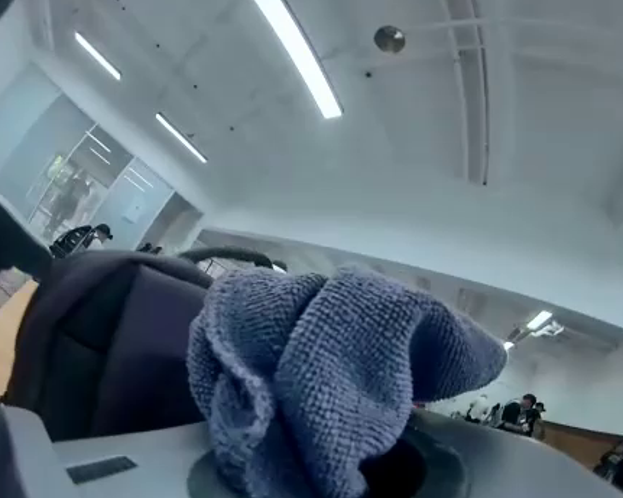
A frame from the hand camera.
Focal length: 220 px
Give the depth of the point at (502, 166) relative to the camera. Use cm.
That's 181.9 cm.
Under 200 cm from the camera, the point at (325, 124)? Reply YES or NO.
NO
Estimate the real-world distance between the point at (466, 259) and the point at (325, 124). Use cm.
approx 254.9 cm
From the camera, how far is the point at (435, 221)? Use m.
Roughly 2.178 m.
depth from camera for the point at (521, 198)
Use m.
It's about 1.753 m away.
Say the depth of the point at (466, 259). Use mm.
That's 1777 mm.
